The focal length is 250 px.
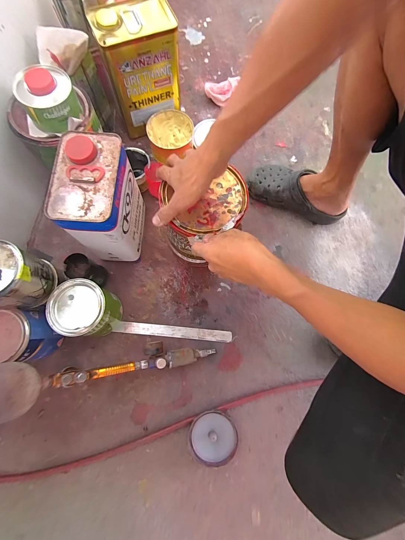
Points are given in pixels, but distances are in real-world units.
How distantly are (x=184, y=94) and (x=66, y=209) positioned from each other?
60.3 cm

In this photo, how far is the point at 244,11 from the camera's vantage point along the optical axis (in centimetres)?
87.0

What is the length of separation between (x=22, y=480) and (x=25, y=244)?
1.706 ft

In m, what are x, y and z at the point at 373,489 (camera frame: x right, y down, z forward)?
(0.193, 0.248, 0.282)

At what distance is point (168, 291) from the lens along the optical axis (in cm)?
62.4

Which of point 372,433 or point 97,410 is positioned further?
point 97,410

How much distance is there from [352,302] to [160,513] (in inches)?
22.86

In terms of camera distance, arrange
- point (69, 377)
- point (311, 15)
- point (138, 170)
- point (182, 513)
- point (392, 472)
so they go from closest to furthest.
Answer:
point (311, 15) < point (392, 472) < point (69, 377) < point (182, 513) < point (138, 170)

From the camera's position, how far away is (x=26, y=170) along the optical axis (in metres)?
0.601

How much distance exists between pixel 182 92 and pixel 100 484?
105.1cm

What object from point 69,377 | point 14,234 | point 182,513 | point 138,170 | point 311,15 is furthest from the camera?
point 138,170

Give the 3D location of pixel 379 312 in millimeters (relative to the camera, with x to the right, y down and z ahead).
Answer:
(194, 47, 273)

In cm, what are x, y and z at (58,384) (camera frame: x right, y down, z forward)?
(-28.4, 22.6, 49.0)

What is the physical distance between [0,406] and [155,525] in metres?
0.408

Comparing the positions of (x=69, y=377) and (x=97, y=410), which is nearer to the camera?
(x=69, y=377)

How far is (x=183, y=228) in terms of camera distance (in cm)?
44.6

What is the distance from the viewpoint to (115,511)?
518 mm

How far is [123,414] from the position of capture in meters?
0.552

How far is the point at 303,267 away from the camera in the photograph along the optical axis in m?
0.655

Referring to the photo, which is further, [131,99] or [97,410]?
[131,99]

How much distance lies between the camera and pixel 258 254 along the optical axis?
334 millimetres

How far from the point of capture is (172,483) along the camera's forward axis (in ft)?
1.723

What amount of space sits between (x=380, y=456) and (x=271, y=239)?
0.488 meters
